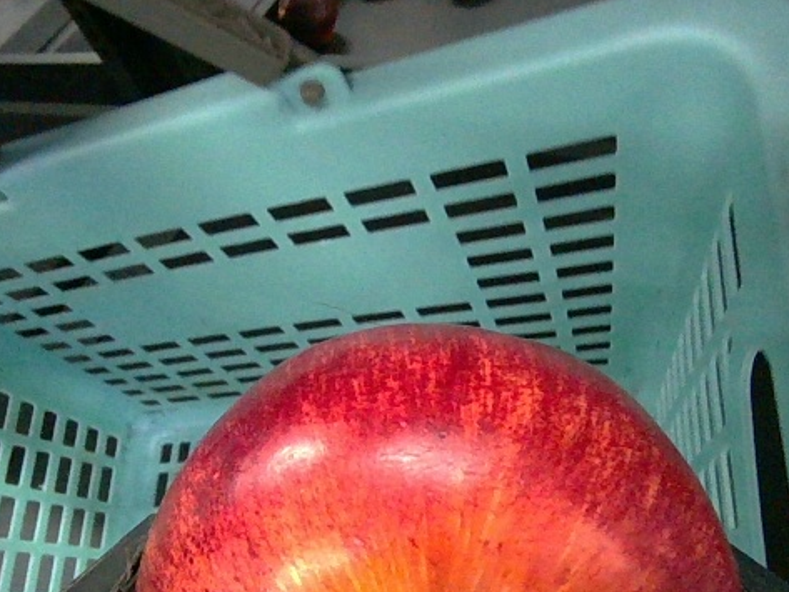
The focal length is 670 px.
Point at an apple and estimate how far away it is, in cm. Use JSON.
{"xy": [436, 564], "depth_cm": 6.1}
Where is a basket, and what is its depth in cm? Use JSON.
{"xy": [624, 184], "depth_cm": 20.5}
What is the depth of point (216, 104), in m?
0.199
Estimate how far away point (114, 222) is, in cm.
24.3
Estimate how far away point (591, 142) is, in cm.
19.1
